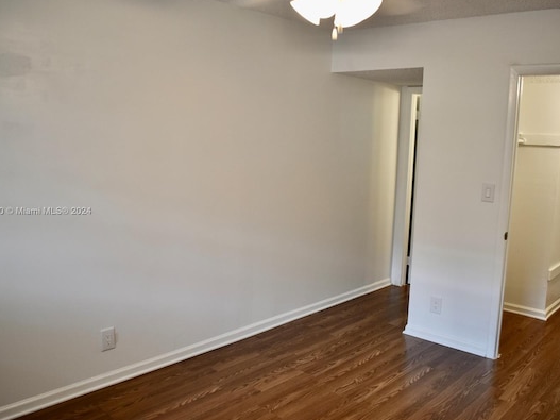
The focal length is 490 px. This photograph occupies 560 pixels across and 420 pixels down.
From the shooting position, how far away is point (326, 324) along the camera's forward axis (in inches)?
157

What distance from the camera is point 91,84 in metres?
2.62

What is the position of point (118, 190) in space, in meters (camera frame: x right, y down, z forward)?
(-0.92, -0.11, 2.80)

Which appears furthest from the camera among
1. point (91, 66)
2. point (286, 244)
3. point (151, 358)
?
point (286, 244)

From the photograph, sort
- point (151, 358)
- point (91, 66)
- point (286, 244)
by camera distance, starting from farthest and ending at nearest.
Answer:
point (286, 244), point (151, 358), point (91, 66)

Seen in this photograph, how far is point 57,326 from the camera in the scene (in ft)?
8.65

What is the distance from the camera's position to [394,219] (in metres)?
5.06

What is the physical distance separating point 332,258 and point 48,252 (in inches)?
97.3

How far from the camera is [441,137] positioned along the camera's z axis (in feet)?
11.6

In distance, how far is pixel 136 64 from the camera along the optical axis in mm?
2798

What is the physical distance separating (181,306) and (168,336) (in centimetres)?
20

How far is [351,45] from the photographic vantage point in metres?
3.96

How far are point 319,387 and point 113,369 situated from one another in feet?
4.03

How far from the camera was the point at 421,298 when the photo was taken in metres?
3.76

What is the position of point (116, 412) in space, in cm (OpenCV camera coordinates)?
(-87, 108, 262)

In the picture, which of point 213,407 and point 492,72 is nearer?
point 213,407

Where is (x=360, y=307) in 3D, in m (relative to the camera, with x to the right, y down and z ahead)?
(0.74, 0.89, 4.41)

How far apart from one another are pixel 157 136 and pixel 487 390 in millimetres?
2522

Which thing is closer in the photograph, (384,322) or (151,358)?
(151,358)

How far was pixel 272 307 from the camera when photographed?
3.86 m

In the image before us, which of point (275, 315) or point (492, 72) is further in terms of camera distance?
point (275, 315)

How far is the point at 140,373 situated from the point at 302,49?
2.60 m

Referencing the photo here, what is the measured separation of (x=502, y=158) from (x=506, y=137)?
0.47ft
